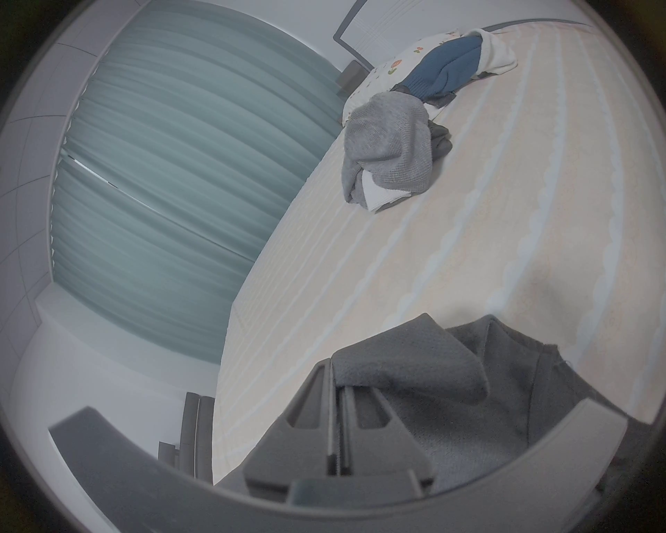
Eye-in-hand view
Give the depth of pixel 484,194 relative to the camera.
About 15.3 centimeters.

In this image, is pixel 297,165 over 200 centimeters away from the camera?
No.

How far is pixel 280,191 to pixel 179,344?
About 212.5 centimeters.

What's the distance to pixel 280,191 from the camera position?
About 125.8 centimeters.

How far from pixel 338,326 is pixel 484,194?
About 25.9 centimeters.

